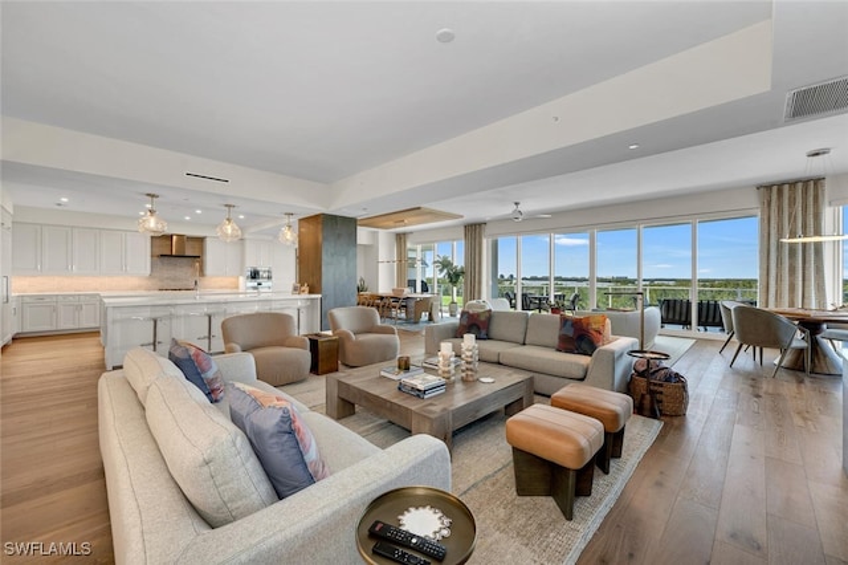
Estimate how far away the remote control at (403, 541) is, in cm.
93.8
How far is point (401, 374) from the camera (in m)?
3.14
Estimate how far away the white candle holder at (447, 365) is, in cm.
301.8
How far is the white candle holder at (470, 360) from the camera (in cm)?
307.4
